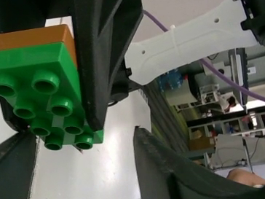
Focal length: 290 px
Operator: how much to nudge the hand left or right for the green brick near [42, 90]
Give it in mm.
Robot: left by 13 mm
